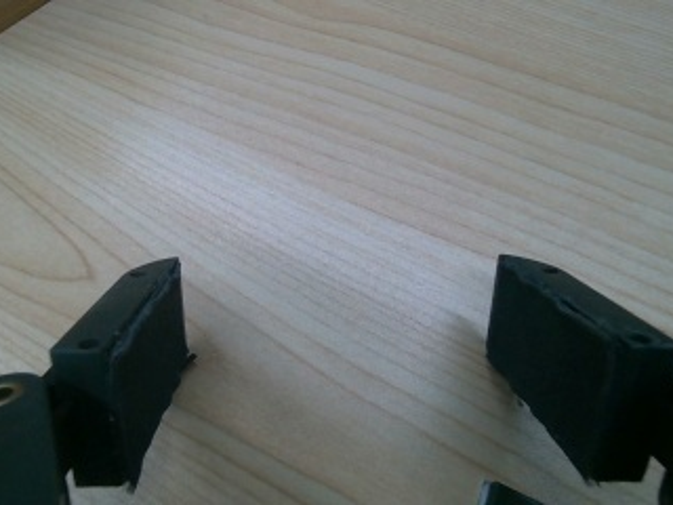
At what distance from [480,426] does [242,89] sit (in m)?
0.117

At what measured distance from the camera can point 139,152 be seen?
0.129 metres

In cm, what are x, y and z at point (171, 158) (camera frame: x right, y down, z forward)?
(-4.8, -2.7, 12.9)

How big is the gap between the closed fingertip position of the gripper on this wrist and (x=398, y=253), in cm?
1.9

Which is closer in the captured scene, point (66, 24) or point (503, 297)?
point (503, 297)

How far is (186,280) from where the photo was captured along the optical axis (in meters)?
0.110

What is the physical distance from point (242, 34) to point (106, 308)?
0.125m

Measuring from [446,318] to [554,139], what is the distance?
7.0 cm

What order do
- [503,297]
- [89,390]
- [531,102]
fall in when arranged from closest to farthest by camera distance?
1. [89,390]
2. [503,297]
3. [531,102]

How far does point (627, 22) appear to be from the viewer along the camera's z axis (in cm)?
17.4

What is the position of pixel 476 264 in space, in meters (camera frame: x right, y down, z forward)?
(0.035, 0.003, 0.118)

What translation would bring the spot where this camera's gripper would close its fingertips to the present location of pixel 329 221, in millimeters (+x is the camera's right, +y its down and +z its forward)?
(-1, -17, 8)

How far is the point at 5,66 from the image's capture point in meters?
0.144

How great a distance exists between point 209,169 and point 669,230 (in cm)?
12.5

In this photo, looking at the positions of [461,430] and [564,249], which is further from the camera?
[564,249]

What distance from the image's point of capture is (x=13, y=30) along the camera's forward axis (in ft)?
0.506

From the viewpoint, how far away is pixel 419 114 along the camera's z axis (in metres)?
0.144

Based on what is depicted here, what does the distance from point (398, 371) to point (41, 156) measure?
11.6 cm

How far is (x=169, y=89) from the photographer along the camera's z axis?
143 millimetres

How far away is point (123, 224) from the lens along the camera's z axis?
0.382ft

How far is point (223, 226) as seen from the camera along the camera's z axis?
118mm

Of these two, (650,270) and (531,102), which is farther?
(531,102)

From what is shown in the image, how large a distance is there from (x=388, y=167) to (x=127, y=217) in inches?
2.89

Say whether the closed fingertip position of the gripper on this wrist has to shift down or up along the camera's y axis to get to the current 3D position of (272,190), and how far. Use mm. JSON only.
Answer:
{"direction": "up", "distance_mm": 26}

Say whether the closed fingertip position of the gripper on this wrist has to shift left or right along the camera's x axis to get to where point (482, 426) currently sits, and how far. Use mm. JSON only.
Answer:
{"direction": "right", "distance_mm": 31}

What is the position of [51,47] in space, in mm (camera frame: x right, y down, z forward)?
(-100, -72, 150)

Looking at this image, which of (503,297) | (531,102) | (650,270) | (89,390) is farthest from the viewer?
(531,102)
